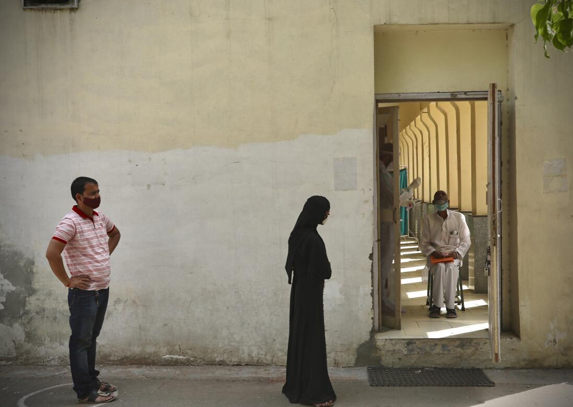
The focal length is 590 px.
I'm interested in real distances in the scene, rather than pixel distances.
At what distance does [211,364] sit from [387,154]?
3.09 meters

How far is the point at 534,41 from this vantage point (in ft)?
19.2

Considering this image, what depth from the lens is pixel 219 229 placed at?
6186 millimetres

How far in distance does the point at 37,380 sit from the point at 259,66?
3.88m

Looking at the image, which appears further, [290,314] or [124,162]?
[124,162]

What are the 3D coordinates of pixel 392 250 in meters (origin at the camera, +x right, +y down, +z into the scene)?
(1.25, 0.56, 6.94)

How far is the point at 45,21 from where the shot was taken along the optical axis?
20.4 ft

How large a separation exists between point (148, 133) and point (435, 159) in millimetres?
10534

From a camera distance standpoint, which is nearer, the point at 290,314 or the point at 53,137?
the point at 290,314

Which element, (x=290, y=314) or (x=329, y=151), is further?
(x=329, y=151)

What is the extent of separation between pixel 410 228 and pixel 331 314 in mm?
15011

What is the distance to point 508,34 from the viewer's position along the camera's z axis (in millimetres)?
6106

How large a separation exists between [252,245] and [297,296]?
4.18 ft

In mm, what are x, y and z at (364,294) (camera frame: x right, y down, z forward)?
(811, 943, 6066)

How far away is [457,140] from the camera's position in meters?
11.8

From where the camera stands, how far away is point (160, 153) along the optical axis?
20.3 feet

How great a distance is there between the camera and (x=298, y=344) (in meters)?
5.01

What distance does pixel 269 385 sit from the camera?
561 cm

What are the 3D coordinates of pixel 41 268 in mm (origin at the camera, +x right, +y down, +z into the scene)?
(-2640, 705, 6315)

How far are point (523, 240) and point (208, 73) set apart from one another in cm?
366

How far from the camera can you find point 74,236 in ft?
16.1
